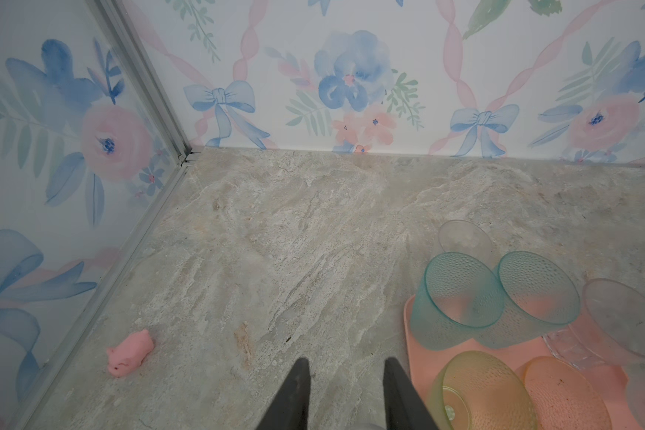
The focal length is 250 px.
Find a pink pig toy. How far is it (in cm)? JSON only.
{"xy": [128, 353], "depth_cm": 29.1}
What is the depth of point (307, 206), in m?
0.474
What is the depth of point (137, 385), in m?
0.293
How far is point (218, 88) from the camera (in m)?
0.510
